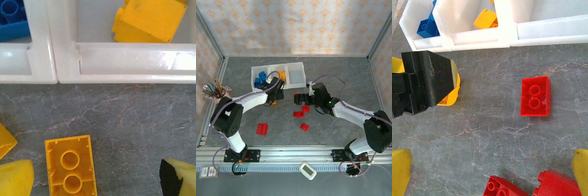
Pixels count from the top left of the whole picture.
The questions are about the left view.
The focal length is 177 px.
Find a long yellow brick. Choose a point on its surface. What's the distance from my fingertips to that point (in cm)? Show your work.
Where the fingertips would meet: pixel (94, 168), depth ~ 9.4 cm
Long yellow brick: pixel (71, 172), depth ~ 12.4 cm
Ahead = object depth - fingertip depth = 12.4 - 9.4 = 3.0 cm
Right of the fingertips ~ -1.6 cm
Down from the fingertips ~ 1.4 cm
Straight-line distance = sqrt(ahead**2 + right**2 + down**2) = sqrt(3.0**2 + (-1.6)**2 + 1.4**2) = 3.7 cm
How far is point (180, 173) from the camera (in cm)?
7.2
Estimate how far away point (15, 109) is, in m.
0.147
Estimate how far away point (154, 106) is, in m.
0.150
